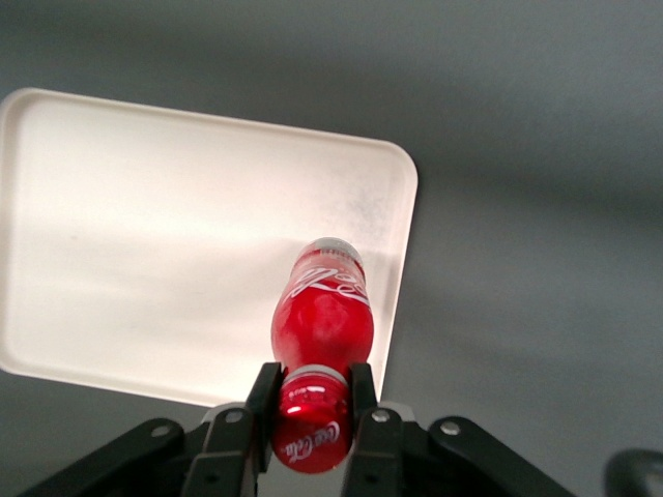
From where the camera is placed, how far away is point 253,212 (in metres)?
0.368

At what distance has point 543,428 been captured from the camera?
15.04 inches

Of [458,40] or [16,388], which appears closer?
[458,40]

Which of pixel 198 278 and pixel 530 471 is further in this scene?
pixel 198 278

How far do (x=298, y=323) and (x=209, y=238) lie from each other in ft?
0.772

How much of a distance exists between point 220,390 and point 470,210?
29.3 centimetres

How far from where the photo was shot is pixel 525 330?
1.223 ft

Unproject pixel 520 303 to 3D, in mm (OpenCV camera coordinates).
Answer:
(171, 51, 370)

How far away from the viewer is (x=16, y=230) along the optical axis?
1.233ft

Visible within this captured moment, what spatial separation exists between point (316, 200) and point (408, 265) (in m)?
0.104

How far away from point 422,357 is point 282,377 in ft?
0.840

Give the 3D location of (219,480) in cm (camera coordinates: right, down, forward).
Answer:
(-2.3, 4.5, 7.7)

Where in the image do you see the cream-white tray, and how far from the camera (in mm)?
(156, 238), 373 mm

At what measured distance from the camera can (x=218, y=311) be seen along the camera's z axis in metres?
0.378

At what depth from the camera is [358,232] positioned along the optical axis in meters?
0.366

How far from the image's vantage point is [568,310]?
370 mm

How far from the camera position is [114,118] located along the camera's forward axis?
36.3 cm

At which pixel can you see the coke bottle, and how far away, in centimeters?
(320, 316), 16.3 centimeters

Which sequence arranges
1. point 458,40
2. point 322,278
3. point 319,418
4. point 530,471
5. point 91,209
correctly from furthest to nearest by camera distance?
point 91,209 > point 458,40 > point 322,278 > point 319,418 > point 530,471
